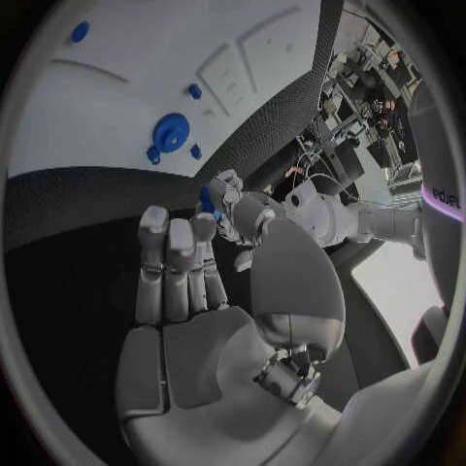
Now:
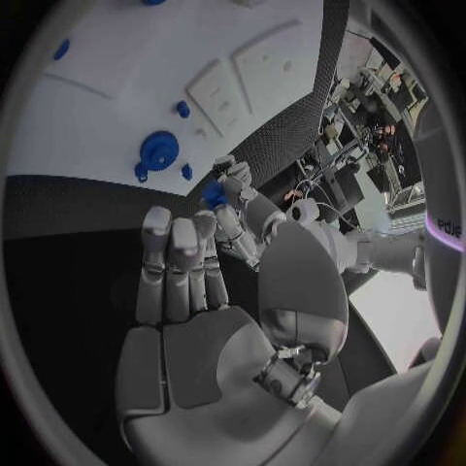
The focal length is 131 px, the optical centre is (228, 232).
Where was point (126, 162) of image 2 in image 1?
[140, 146]
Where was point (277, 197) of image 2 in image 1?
[278, 175]
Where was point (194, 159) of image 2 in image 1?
[203, 139]
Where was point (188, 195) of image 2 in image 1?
[196, 176]
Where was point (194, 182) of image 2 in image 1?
[202, 162]
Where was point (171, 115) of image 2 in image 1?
[183, 97]
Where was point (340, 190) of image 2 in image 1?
[340, 165]
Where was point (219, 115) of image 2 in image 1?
[227, 95]
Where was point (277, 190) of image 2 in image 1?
[278, 168]
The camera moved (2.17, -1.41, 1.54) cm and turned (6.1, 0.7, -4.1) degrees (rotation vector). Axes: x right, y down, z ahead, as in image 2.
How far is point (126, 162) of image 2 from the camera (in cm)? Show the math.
Same point in image 1: (140, 146)
Lens distortion: too large to triangulate
Depth ≈ 15.0 cm
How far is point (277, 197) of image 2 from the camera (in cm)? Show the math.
Same point in image 1: (278, 175)
Lens distortion: too large to triangulate
Depth ≈ 128.9 cm
